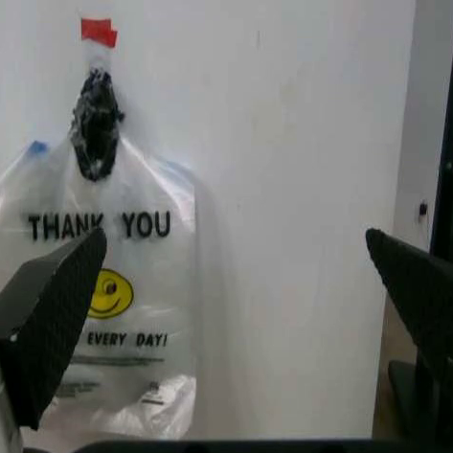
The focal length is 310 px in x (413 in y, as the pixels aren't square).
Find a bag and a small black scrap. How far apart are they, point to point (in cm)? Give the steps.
Bag: at (129, 382), depth ≈ 50.4 cm
Small black scrap: at (97, 115), depth ≈ 48.5 cm
Gap across the image ≈ 32.3 cm
Depth gap = 50.4 - 48.5 = 1.9 cm
Straight-line distance = sqrt(gap across the image^2 + depth gap^2) = sqrt(32.3^2 + 1.9^2) = 32.4 cm
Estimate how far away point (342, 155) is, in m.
0.520
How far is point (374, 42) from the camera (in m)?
0.500
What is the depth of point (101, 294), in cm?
50.5
